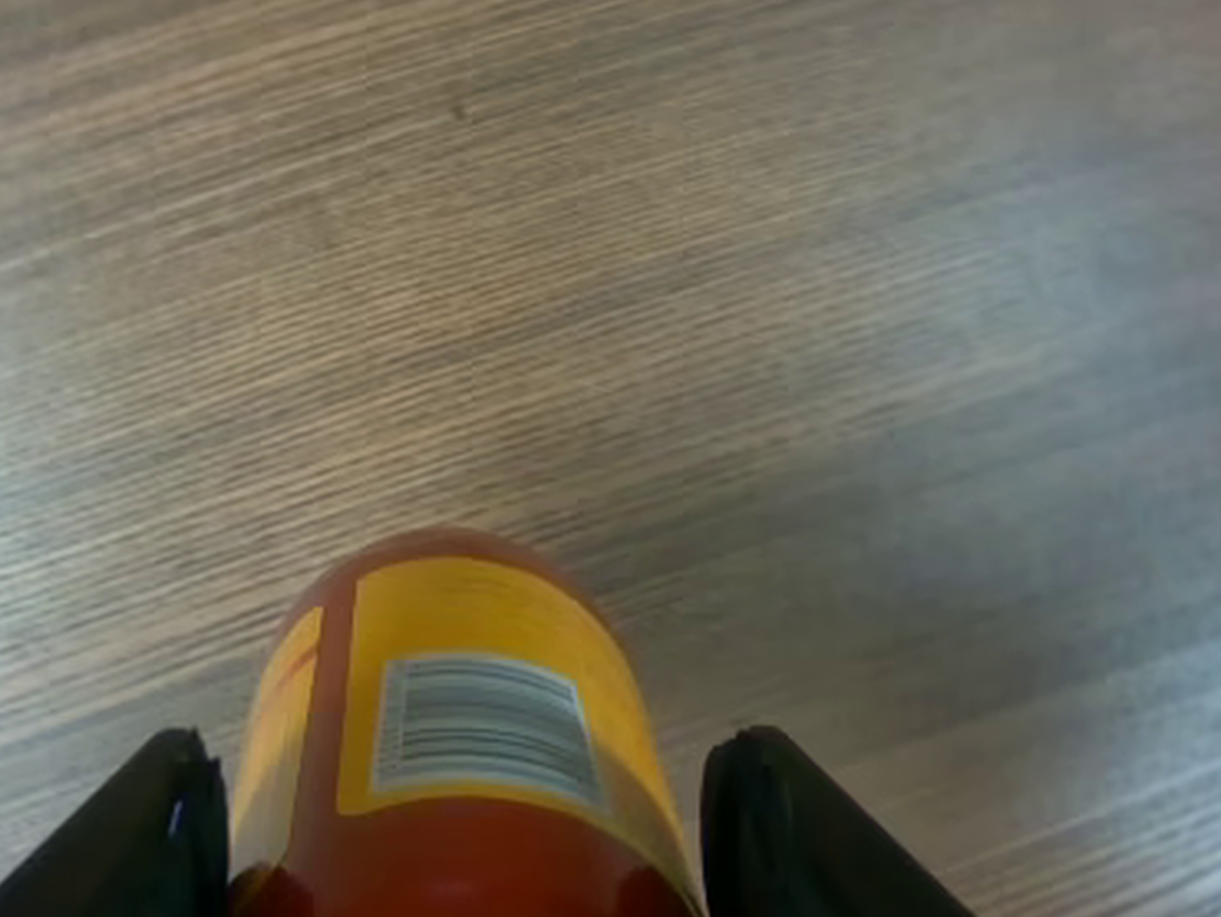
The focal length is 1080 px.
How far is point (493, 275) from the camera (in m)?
0.269
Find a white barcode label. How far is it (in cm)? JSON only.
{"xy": [483, 724], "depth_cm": 10.5}
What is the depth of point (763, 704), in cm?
28.1
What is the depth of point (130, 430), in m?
0.262
